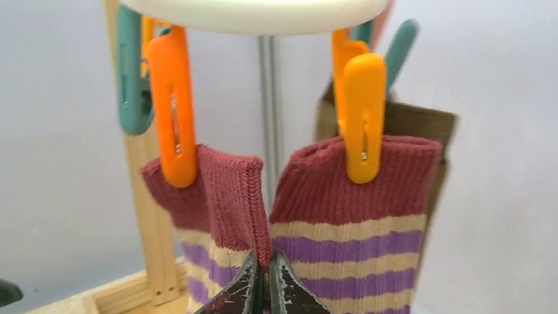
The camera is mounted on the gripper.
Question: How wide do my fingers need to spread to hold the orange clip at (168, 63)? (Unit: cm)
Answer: Approximately 1.4 cm.

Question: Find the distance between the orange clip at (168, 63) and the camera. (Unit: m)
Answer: Approximately 0.131 m.

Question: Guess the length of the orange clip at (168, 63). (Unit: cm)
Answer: Approximately 5.7 cm.

